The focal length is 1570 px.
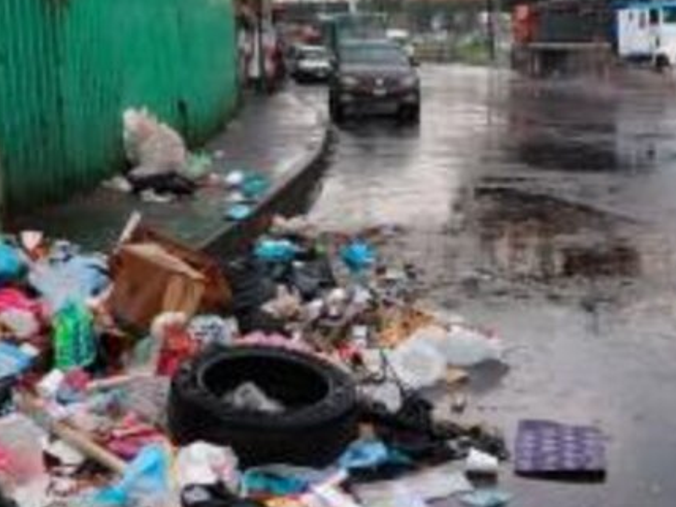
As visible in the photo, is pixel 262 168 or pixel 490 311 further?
pixel 262 168

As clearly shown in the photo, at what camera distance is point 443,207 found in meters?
15.7

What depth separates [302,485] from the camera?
236 inches

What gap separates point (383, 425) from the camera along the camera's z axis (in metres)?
6.79

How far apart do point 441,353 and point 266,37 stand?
46590mm

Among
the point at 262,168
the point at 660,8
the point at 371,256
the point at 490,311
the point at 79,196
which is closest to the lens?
the point at 490,311

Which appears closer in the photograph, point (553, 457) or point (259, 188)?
point (553, 457)

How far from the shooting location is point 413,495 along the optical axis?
19.8 ft

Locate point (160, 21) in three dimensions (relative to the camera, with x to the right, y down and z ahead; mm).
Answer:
(-2388, -3123, 20977)

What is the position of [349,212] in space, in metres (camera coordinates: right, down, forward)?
(0.12, -0.41, 15.58)

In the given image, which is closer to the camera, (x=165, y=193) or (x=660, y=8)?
(x=165, y=193)

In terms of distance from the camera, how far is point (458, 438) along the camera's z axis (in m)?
6.75

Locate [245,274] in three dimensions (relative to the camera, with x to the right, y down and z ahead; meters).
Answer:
(-0.55, 0.12, 9.33)

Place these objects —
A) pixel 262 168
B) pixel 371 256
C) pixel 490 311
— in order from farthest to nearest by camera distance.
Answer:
pixel 262 168
pixel 371 256
pixel 490 311

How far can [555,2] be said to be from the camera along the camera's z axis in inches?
2661

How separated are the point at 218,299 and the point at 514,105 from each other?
30.3 m

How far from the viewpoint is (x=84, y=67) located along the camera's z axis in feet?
50.2

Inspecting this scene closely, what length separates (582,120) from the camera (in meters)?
30.8

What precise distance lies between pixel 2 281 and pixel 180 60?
14233 mm

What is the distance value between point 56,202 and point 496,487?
8.50m

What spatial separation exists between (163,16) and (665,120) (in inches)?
482

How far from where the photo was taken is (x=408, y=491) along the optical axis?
6089 millimetres

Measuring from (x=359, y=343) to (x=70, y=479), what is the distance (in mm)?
2907
